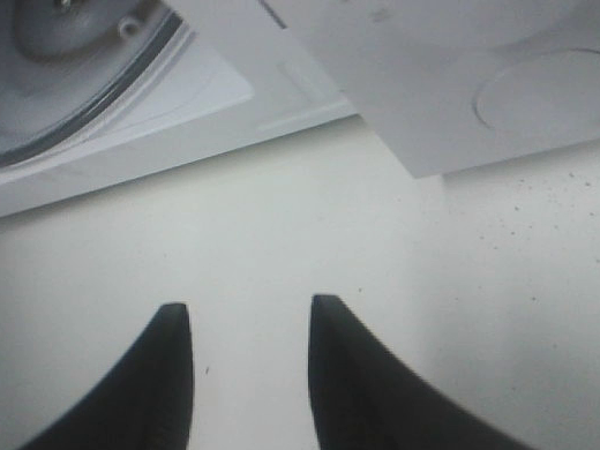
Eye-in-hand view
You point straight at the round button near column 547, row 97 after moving 0.07 metres right and 0.05 metres up.
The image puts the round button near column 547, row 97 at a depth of 0.14 metres.
